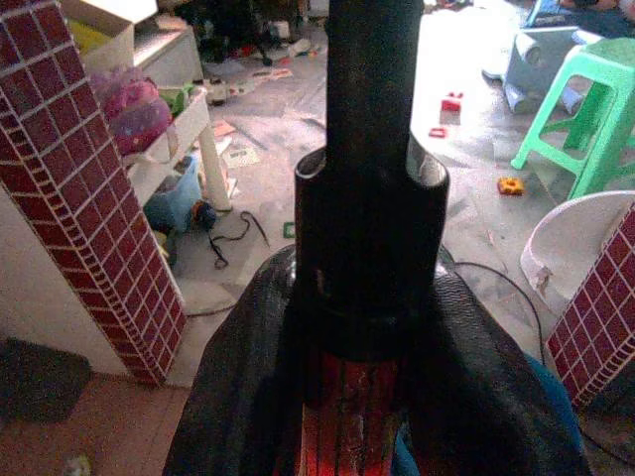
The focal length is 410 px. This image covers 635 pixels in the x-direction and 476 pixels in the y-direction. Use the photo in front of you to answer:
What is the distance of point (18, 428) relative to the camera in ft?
2.46

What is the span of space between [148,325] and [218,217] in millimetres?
475

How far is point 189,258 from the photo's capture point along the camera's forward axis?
104.2cm

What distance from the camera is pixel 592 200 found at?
34.80 inches

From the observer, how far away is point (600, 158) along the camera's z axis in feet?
3.33

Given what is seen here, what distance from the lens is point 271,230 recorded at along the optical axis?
111.1cm

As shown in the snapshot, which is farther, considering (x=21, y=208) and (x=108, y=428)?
(x=108, y=428)

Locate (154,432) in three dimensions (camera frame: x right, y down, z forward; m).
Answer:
(-0.304, 0.358, 0.737)

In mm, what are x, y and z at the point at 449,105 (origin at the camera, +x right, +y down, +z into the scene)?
(491, -500, 1535)

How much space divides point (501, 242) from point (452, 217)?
5.63 inches

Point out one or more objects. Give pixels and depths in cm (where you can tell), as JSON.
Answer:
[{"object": "black cap", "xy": [372, 198]}, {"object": "red handle", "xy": [352, 416], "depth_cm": 7.7}]

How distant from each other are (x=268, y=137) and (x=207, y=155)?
1.479 ft

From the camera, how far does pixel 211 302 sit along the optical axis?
942 millimetres

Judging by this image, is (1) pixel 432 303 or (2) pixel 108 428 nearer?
(1) pixel 432 303

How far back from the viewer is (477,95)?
5.323ft

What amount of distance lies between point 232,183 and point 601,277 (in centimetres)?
98.5

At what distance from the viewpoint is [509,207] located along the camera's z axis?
1115 mm

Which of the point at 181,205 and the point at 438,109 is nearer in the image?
the point at 181,205
